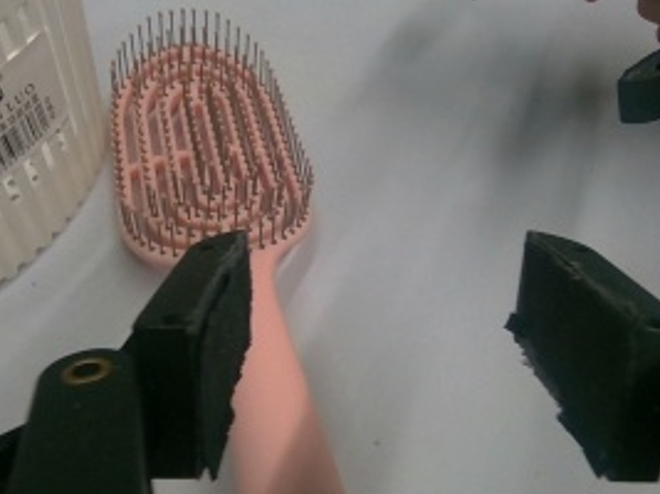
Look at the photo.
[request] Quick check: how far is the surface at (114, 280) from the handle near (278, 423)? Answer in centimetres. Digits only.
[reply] 8.3
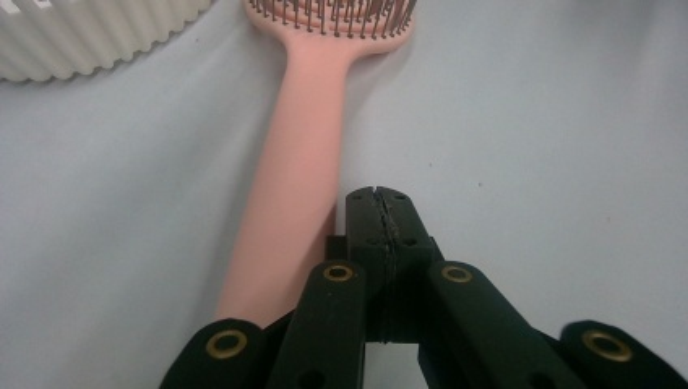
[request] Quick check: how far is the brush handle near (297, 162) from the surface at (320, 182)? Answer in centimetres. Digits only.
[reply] 0.9
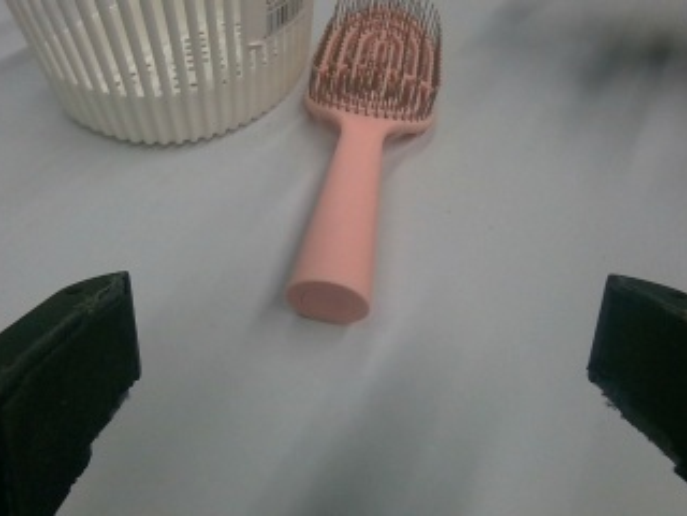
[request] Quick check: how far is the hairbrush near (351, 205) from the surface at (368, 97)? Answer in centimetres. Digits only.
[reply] 8.5
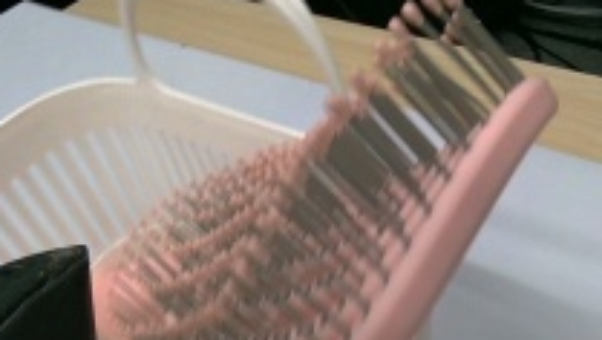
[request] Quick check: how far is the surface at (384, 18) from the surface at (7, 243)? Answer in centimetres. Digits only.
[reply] 126.6
